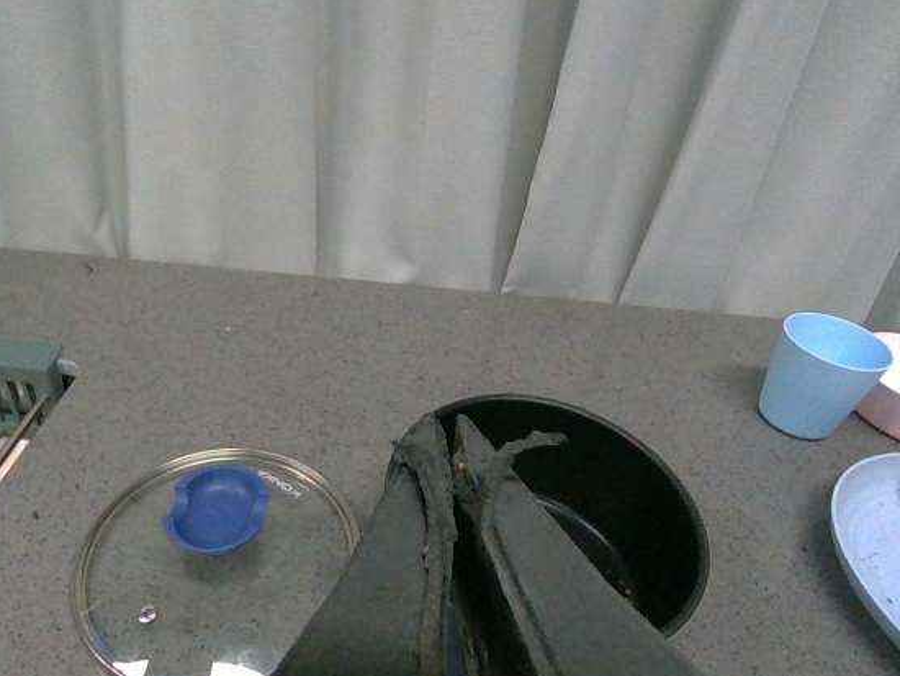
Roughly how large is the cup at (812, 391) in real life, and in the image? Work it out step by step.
Real span ≈ 10.4 cm
Edges: (791, 433), (848, 321)
Span in pixels = √((848 − 791)² + (433 − 321)²) = 126 px
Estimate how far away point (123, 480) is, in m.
0.45
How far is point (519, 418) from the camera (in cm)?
41.4
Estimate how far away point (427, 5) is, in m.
0.55
